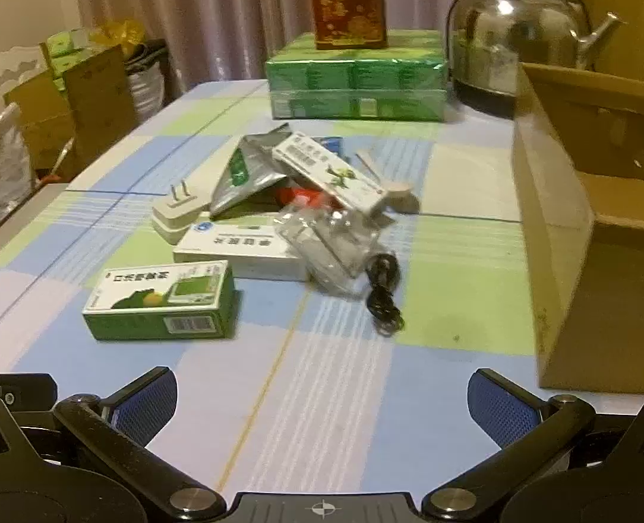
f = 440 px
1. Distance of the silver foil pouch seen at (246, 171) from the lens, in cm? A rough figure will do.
43 centimetres
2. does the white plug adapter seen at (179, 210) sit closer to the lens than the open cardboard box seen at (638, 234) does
no
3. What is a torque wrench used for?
It is used to tighten a nut or bolt to a specific torque.
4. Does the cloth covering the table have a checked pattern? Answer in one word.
Yes
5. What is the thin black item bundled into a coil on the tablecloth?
It is a black cable.
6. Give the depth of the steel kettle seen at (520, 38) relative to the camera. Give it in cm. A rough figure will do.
56 centimetres
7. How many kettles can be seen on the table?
There is one kettle on the table.
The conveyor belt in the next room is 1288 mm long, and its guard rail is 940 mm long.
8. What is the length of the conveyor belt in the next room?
1288 mm
